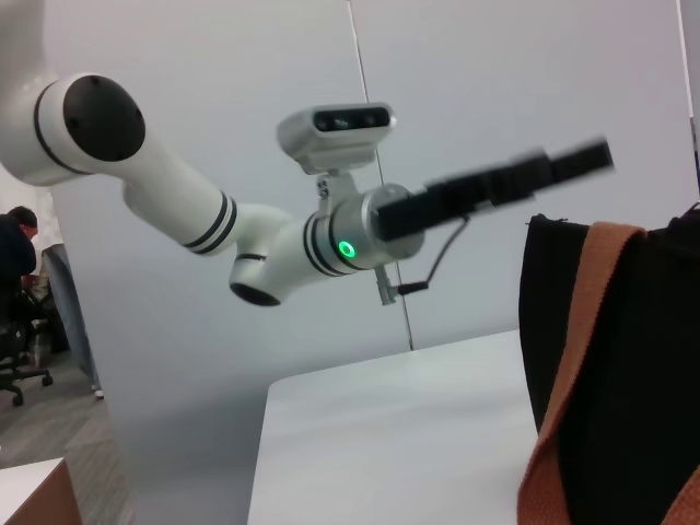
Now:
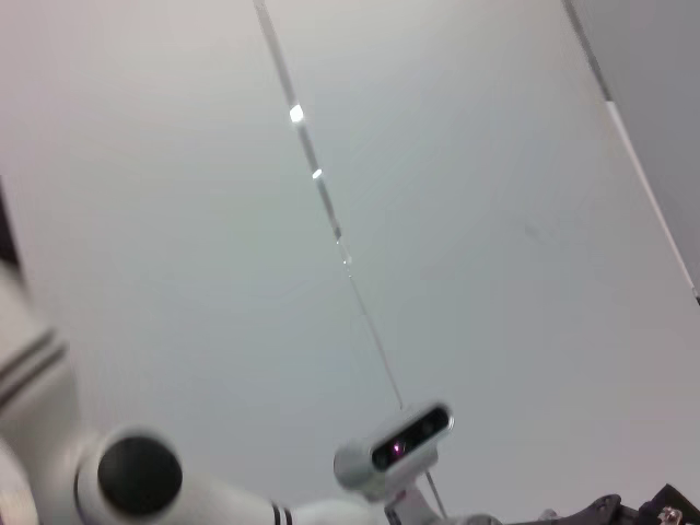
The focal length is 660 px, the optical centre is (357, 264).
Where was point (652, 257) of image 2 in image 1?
[653, 39]
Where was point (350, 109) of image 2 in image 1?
out of view
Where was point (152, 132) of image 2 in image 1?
out of view
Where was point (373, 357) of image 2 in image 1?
[353, 100]
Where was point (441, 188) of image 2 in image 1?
out of view
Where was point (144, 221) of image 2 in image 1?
out of view
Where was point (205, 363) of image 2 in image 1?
[177, 78]
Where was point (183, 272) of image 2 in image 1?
out of view
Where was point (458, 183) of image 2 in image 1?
out of view
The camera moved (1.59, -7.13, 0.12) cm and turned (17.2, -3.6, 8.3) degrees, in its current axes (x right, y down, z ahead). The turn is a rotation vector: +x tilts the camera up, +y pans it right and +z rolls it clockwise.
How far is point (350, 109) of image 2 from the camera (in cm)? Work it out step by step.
Match in image 1: out of view, so can't triangulate
Depth ≈ 89.9 cm
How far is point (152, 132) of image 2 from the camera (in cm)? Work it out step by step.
Match in image 1: out of view, so can't triangulate
Depth ≈ 88.1 cm
